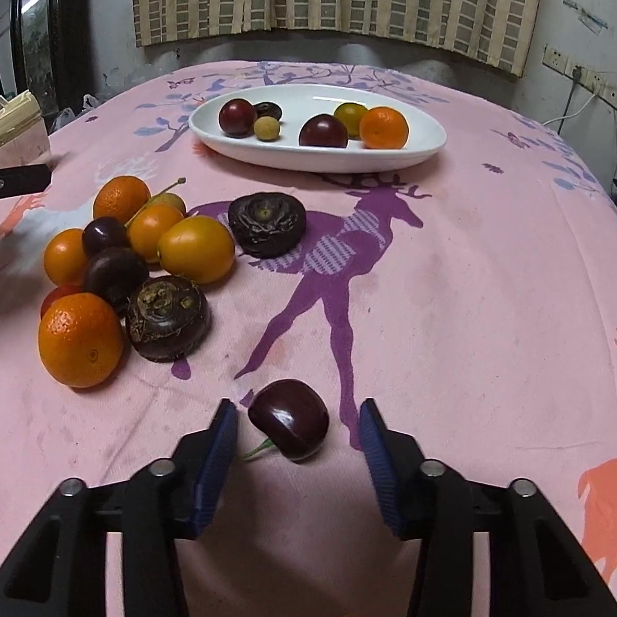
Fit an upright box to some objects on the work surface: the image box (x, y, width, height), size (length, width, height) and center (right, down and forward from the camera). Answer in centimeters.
1. dark brown water chestnut: [244, 379, 85, 82], [2.9, 2.7, 1.8], [-0.7, 4.2, 11.3] cm
2. dark brown water chestnut: [126, 275, 85, 87], [3.8, 3.7, 1.8], [-6.4, 0.6, 13.9] cm

